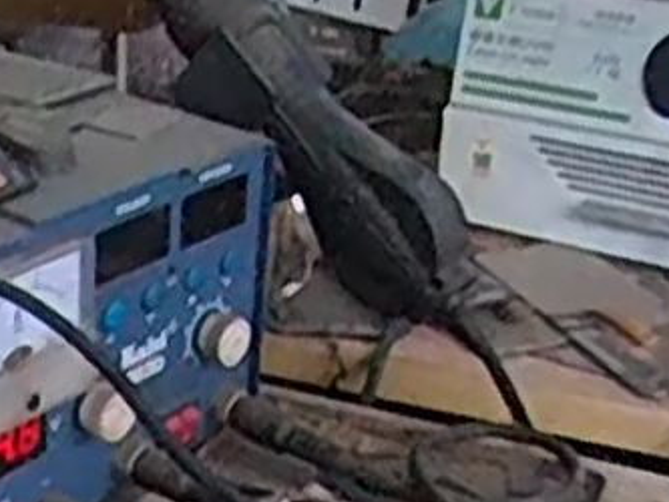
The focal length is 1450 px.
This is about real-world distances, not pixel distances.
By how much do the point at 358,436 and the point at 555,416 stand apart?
0.397 feet

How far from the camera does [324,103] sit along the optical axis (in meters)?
0.594

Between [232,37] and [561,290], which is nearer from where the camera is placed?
[232,37]

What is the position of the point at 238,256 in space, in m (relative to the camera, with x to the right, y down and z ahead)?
(-0.039, 0.002, 0.579)

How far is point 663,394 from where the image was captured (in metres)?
0.694

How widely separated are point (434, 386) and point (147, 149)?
0.237 m

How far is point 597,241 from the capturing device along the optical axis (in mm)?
839

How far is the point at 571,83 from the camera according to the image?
824 millimetres

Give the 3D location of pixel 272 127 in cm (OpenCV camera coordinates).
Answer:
(-2.6, -5.1, 60.1)

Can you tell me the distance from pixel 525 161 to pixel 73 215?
403mm

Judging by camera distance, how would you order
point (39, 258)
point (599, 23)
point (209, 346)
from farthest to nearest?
point (599, 23)
point (209, 346)
point (39, 258)

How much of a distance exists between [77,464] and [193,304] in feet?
0.258

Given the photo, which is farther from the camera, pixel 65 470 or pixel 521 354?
pixel 521 354

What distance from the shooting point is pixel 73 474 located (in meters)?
0.524

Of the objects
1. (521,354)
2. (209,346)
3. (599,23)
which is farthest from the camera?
(599,23)

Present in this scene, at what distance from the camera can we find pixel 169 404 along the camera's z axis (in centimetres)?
56.9

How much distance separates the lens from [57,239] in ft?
1.591

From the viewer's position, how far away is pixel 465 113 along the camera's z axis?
0.855m

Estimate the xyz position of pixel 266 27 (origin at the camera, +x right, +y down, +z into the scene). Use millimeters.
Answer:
(-28, -92, 600)

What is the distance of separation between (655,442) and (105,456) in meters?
0.286

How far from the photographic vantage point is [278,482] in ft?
1.886

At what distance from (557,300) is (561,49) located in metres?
0.144

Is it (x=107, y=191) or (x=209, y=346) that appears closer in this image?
(x=107, y=191)
